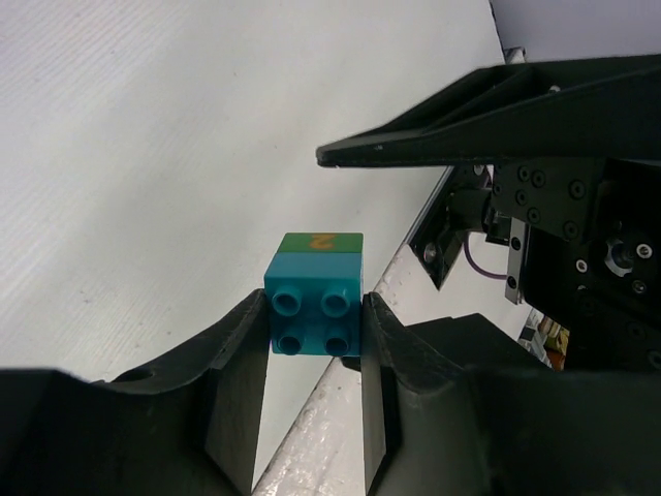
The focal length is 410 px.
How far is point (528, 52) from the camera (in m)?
0.642
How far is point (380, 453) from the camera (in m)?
0.078
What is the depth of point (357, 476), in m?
0.551
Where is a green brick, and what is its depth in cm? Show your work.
Position in the image: (294, 242)
Opposite edges: (281, 242), (362, 242)
Size in pixels = 362 - 281 = 81 px
Physical size: about 3.1 cm
Distance from the camera = focal length * physical size / size in pixels = 410 * 3.1 / 81 = 15.7 cm
